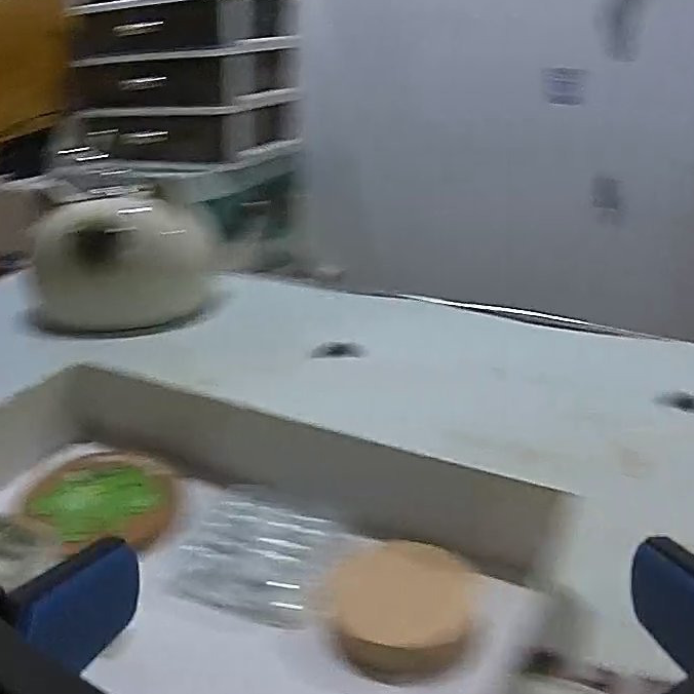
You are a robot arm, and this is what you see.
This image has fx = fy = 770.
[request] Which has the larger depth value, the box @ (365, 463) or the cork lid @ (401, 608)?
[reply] The box.
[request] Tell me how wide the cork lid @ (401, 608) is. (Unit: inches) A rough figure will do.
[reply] Roughly 3in.
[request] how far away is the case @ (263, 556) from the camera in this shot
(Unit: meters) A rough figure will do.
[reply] Roughly 0.35m.
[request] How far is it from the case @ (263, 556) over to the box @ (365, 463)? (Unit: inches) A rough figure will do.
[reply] Roughly 3in.
